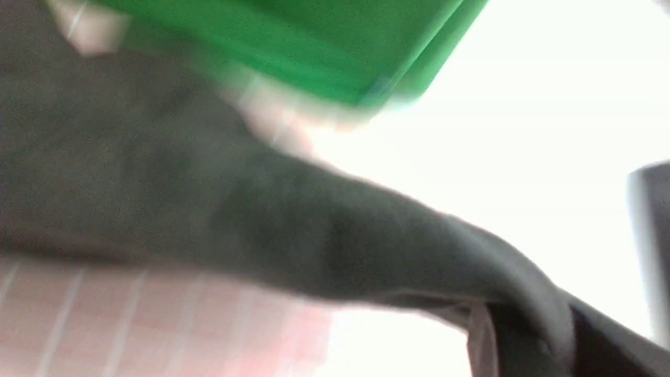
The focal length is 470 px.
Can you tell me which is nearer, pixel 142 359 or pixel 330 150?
pixel 142 359

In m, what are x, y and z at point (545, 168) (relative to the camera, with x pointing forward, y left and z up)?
(0.733, -0.309, 0.045)

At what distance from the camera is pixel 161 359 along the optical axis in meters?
0.423

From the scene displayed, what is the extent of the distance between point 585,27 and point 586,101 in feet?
0.667

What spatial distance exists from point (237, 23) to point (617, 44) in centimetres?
78.4

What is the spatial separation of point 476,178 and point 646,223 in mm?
326

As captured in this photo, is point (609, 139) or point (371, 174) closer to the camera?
point (371, 174)

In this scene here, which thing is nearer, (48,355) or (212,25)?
(48,355)

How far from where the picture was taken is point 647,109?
902mm

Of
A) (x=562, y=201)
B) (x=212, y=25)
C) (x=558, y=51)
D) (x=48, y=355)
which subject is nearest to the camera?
(x=48, y=355)

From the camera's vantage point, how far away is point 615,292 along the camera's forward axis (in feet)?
2.236

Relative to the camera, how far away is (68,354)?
0.398 metres

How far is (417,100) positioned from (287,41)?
0.679ft

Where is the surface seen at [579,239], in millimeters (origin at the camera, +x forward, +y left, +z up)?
(694, -342, -61)

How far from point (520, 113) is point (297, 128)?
1.274 feet

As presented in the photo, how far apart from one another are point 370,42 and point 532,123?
1.076ft

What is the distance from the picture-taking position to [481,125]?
72.4 cm

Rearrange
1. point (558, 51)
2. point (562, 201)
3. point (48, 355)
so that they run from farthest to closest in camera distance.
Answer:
point (558, 51), point (562, 201), point (48, 355)

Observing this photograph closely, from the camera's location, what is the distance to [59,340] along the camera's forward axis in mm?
400

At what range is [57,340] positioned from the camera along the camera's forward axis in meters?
0.400

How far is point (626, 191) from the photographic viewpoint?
2.568ft

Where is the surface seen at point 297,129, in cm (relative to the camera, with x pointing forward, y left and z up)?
(58.9, 5.8, 8.5)

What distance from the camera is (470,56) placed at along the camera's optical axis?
785mm
